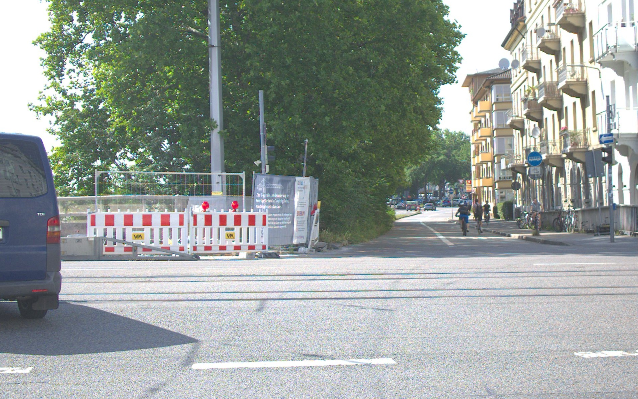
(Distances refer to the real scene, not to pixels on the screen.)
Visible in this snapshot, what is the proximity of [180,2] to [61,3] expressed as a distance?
4186 millimetres

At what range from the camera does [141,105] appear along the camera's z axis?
116 feet

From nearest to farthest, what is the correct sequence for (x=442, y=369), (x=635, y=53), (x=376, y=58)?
(x=442, y=369) < (x=376, y=58) < (x=635, y=53)

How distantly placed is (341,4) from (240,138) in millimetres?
5590

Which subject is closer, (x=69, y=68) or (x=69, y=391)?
(x=69, y=391)

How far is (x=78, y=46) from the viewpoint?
40.2 m

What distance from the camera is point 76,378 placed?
8.68 metres

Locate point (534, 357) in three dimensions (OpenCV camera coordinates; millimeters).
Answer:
(1783, 1324, 9347)

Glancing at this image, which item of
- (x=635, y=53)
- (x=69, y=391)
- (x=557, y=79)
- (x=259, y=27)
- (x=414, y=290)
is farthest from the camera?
(x=557, y=79)

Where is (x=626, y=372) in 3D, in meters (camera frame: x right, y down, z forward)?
(2.36, 1.34, 8.69)

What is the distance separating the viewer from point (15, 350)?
9881mm

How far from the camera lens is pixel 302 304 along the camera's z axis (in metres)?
13.0

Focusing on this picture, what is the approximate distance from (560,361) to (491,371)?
755mm

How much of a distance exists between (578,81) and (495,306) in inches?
1877

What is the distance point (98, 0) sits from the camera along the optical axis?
35318 millimetres

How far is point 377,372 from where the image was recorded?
8.79 metres

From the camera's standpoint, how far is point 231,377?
8574 mm

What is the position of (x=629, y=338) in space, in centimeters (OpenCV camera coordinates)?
(280, 127, 1017)

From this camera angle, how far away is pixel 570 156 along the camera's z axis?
224 ft

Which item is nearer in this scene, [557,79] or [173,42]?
[173,42]

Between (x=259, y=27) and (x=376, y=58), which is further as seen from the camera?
(x=376, y=58)

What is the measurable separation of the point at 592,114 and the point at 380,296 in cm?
4869

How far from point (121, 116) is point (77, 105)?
3.63m
